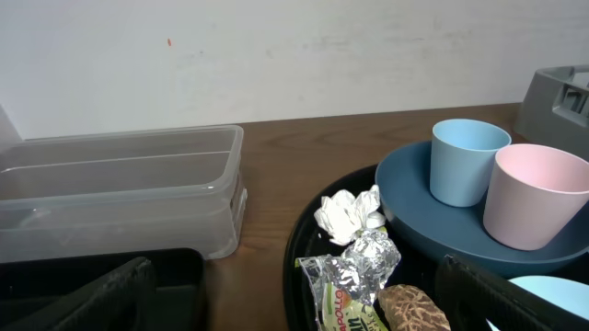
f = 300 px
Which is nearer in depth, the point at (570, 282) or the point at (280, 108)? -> The point at (570, 282).
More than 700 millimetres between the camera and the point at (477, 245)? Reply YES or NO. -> NO.
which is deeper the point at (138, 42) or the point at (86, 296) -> The point at (138, 42).
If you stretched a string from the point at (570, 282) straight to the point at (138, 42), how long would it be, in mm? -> About 644 millimetres.
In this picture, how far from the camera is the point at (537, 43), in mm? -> About 553 millimetres.
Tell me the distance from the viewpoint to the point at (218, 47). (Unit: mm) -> About 536 millimetres.
